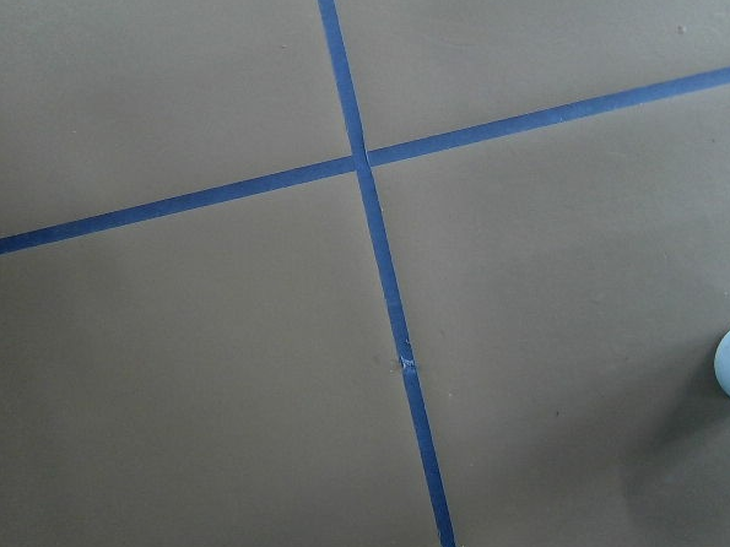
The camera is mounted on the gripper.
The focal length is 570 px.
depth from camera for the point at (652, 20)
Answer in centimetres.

Its depth is about 34.3 cm.

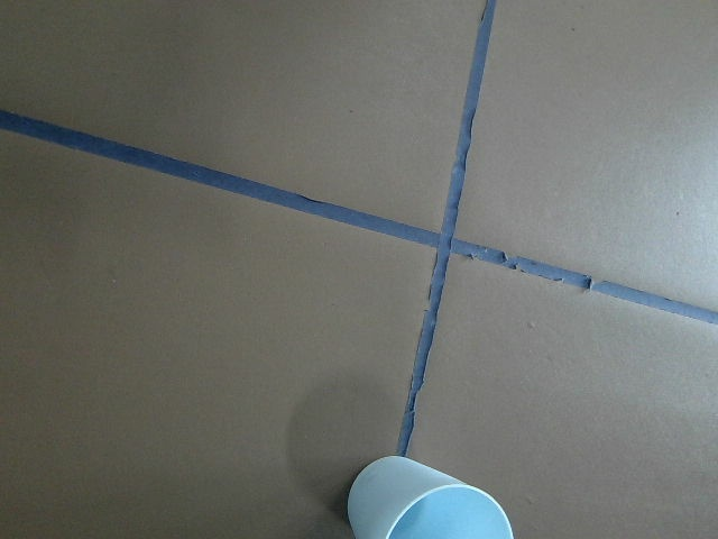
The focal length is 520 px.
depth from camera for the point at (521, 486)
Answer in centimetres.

Its depth is about 37.3 cm.

